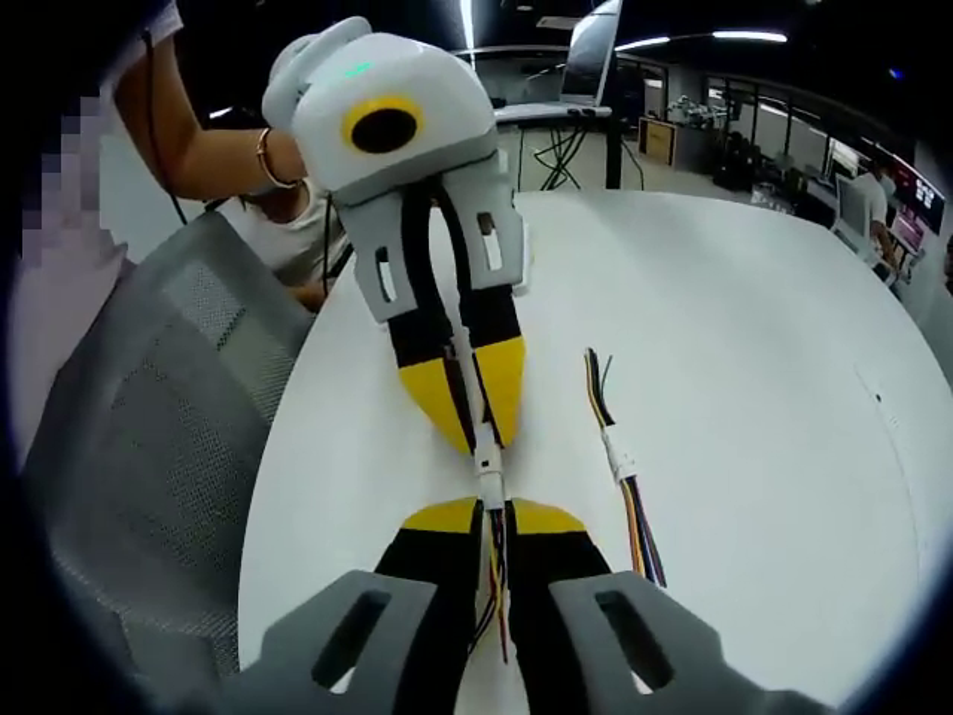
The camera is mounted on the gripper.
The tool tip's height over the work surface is 1.3 inches.
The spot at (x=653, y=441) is 0.0 inches above the work surface.
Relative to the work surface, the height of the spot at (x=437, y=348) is 2.9 inches.
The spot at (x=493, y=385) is 2.4 inches above the work surface.
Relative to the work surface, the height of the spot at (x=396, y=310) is 3.5 inches.
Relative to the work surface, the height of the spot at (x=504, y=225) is 4.5 inches.
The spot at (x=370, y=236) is 4.7 inches above the work surface.
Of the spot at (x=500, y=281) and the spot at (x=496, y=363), the spot at (x=496, y=363) is lower.
